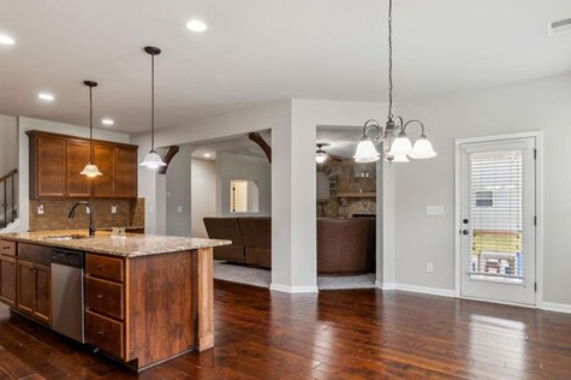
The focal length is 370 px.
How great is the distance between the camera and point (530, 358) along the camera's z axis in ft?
9.58

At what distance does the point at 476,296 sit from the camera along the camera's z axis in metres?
4.76

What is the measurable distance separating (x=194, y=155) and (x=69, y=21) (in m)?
7.63

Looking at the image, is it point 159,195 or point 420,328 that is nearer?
point 420,328

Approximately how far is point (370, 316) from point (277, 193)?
2.19 m

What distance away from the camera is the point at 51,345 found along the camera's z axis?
309 cm

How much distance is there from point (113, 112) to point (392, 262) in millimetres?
4836

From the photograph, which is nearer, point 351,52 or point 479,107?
point 351,52

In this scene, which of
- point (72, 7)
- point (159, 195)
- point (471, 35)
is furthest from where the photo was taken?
point (159, 195)

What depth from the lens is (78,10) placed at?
284 centimetres

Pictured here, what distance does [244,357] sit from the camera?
2.87 meters

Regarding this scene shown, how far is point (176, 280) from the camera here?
2.90m

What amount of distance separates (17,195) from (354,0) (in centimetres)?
636

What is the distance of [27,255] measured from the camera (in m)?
3.56

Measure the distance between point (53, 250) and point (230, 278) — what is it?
331 cm

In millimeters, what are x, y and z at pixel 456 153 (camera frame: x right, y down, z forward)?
(2208, -466, 4972)

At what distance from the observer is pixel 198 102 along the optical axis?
5379 millimetres

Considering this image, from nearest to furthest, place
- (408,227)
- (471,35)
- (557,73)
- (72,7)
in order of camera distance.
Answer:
(72,7) < (471,35) < (557,73) < (408,227)

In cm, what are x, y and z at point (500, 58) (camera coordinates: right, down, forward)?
(215, -131, 390)

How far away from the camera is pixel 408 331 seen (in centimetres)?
355

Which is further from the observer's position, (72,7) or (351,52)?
(351,52)

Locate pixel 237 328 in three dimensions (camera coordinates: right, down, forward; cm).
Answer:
(-47, 135, 356)

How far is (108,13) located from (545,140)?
465 cm
